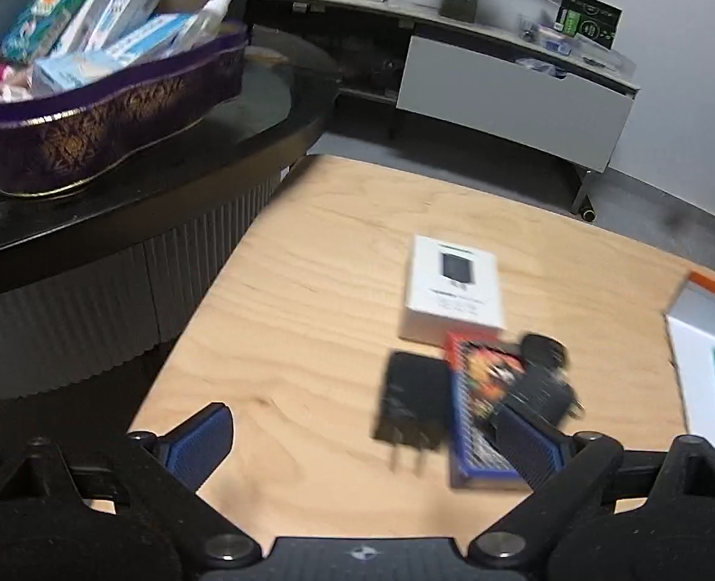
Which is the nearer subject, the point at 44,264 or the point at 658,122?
the point at 44,264

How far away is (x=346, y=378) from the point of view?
24.7cm

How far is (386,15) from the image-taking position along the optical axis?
1.105 metres

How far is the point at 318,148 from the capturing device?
131.6cm

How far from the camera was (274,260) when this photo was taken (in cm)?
31.2

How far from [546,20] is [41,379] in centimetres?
161.5

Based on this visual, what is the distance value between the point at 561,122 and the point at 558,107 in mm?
45

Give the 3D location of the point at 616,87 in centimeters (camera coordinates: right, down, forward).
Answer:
(70.0, -56.2, 103.2)

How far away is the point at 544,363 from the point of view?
237 mm

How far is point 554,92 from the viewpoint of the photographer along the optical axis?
1.033 m

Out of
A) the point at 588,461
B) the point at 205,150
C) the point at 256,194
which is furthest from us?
the point at 256,194

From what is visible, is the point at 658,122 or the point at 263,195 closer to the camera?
the point at 263,195

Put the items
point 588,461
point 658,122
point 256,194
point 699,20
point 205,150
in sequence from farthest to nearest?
1. point 658,122
2. point 699,20
3. point 256,194
4. point 205,150
5. point 588,461

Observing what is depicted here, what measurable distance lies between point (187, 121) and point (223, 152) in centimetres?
4.8

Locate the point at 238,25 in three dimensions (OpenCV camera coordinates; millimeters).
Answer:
(-106, -236, 354)

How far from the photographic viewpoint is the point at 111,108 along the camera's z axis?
23.2cm

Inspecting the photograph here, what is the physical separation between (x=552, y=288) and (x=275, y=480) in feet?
0.831

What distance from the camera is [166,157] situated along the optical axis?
276 millimetres

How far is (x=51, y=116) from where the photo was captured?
0.651 ft

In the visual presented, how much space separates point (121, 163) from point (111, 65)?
95 millimetres

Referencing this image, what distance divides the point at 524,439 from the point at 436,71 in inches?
45.45

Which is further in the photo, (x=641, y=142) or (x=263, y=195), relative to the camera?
(x=641, y=142)

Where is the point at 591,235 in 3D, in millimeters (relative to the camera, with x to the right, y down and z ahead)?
(232, -56, 417)
